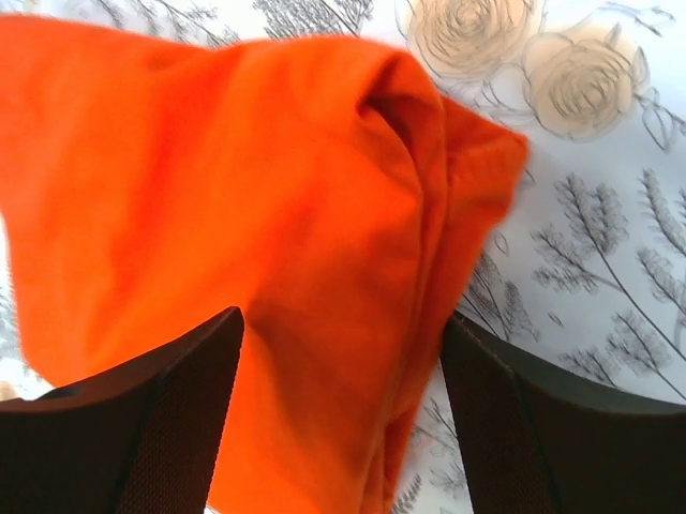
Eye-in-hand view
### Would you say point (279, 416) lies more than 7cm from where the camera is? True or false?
True.

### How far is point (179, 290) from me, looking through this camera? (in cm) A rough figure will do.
The camera is 17cm from point (179, 290).

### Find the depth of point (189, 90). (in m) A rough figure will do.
0.15m from the camera.

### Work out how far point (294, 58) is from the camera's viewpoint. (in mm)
Maybe 128mm.

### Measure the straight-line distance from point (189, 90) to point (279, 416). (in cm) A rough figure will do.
Somewhere around 12cm.

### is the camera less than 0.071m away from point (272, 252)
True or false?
False.

